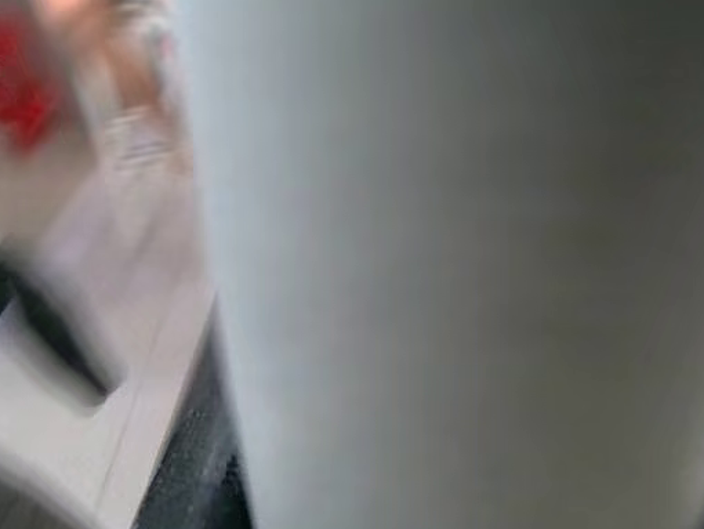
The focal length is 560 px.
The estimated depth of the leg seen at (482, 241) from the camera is 0.046 meters.
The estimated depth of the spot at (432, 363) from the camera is 0.052 meters.
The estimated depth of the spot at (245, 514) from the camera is 0.062 meters.
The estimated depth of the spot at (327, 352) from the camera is 0.053 meters.
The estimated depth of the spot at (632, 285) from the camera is 0.047 meters.
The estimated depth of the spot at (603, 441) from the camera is 0.054 meters.
